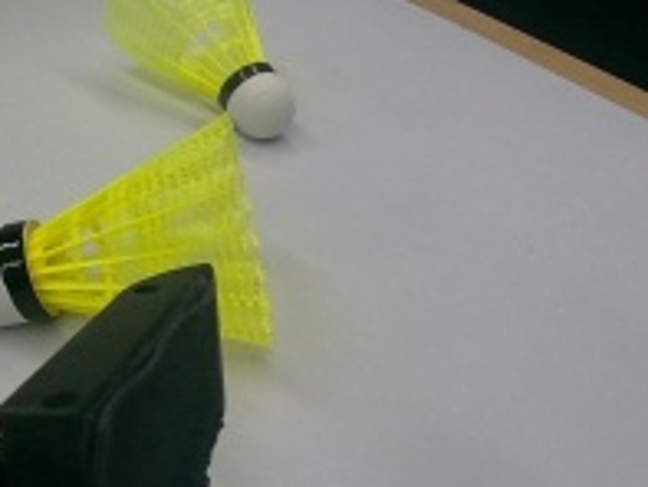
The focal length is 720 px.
Pixel (212, 159) lies at roughly 7.0 in from the camera.
The estimated depth of pixel (228, 37) from the camera is 11.6 in.
The distance separating pixel (228, 37) and pixel (225, 297) is roughly 5.8 in.
Along the camera's viewing axis, pixel (541, 182) is 12.3 in out.
Ranking pixel (445, 370) and pixel (465, 222) by depth, the farther comes out as pixel (465, 222).
From the lens, pixel (485, 202) is about 11.4 in away.
By my estimate, pixel (225, 297) is 7.2 in from the camera.
